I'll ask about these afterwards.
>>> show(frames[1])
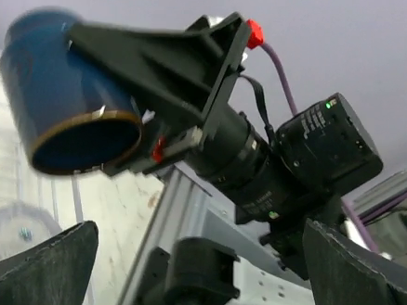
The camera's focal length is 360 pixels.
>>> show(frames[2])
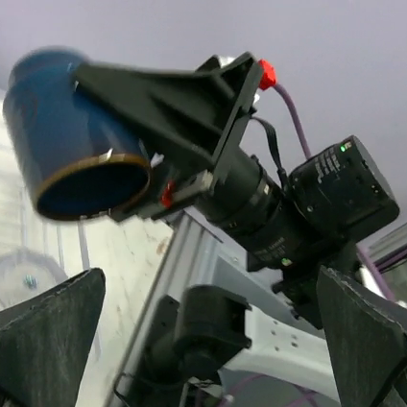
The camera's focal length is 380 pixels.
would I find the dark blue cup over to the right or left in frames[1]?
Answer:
left
